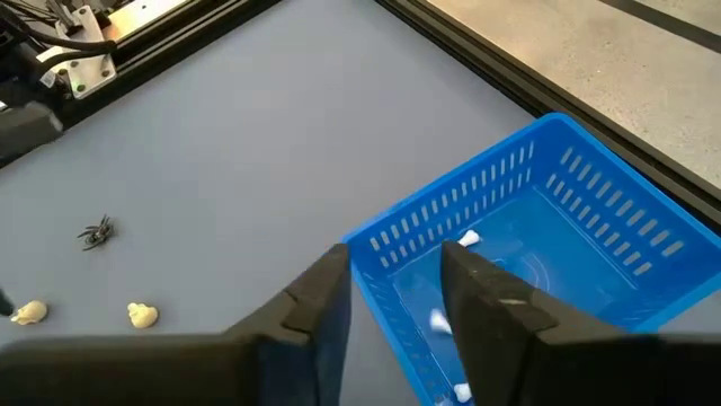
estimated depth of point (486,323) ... 7.4 centimetres
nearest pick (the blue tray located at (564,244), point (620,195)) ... Point (620,195)
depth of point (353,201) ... 27.8 centimetres
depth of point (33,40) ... 36.7 centimetres
